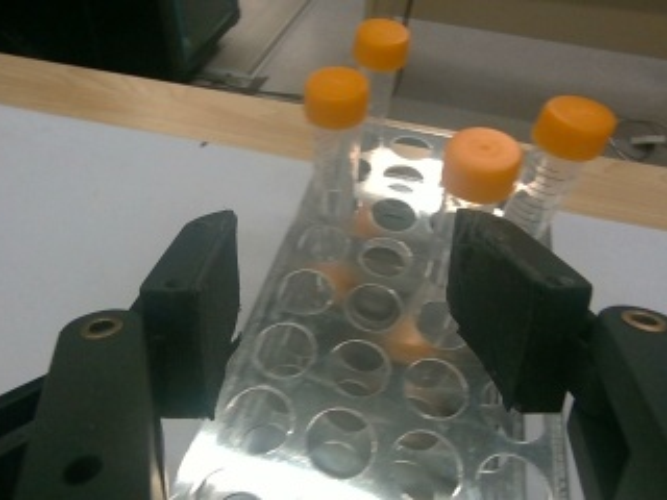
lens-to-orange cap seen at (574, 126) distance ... 13 cm
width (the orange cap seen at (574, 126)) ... 2 cm
